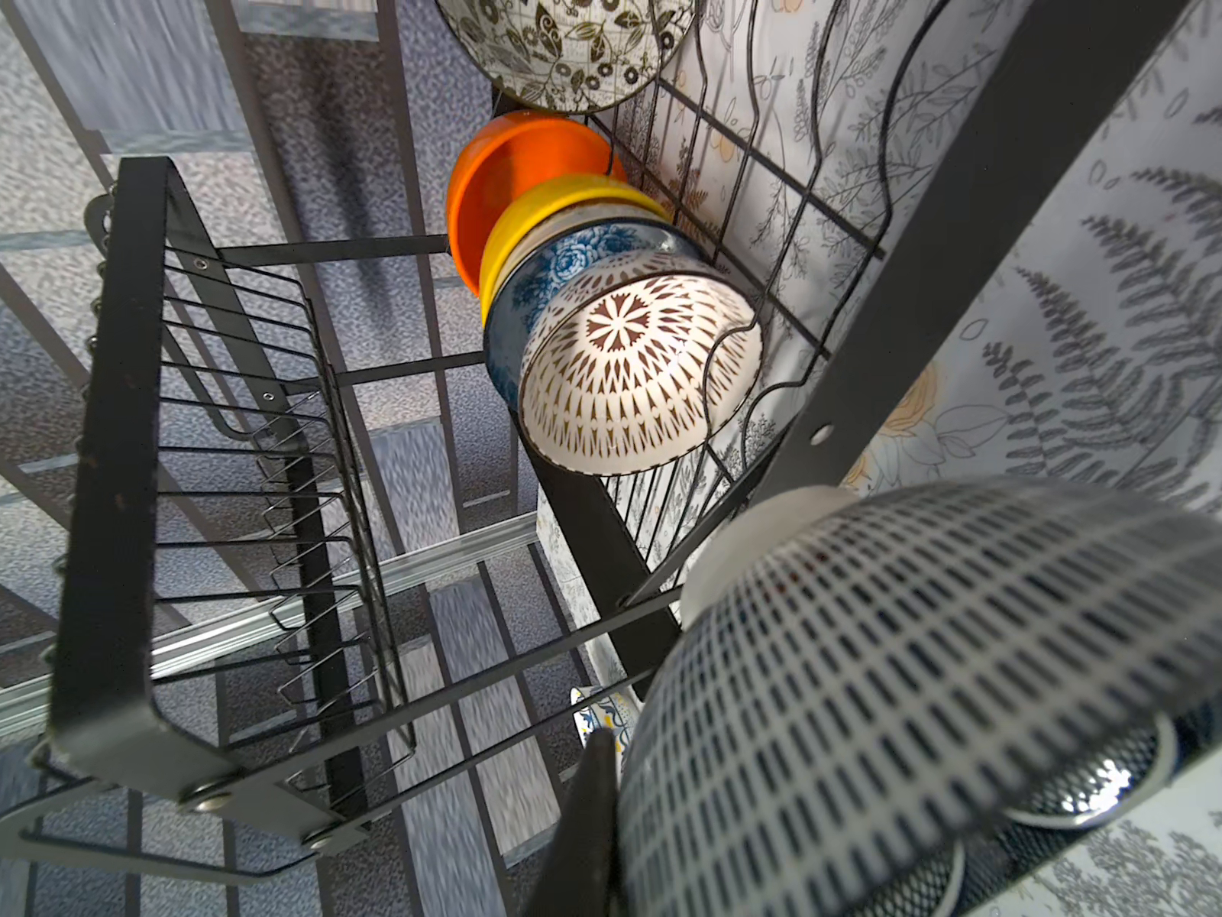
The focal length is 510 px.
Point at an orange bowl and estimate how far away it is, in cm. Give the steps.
Position in the image: (528, 147)
Opposite edges: (448, 236), (585, 127)
Size in the image = sqrt((585 - 448)**2 + (236 - 127)**2) = 175 px
Real size ~ 9.2 cm
Distance from the camera = focal length * real size / size in the image = 510 * 9.2 / 175 = 26.8 cm
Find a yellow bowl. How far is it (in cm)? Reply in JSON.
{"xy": [553, 196], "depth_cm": 23.0}
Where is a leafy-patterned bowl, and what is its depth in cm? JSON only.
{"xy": [568, 55], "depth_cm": 24.4}
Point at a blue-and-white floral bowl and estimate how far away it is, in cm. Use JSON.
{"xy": [629, 231], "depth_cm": 21.3}
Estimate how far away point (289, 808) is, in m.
0.18
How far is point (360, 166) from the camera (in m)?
0.40
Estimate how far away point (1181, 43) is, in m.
0.11
